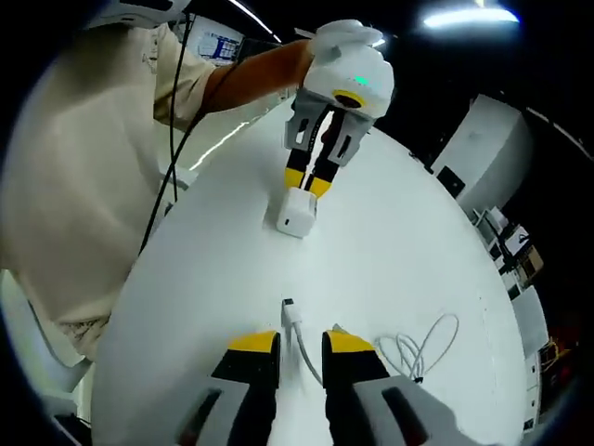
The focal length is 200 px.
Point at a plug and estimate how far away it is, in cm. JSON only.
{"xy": [298, 213], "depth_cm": 18.8}
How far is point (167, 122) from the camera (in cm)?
27.6
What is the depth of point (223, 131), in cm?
199.0
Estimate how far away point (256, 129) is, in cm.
37.1
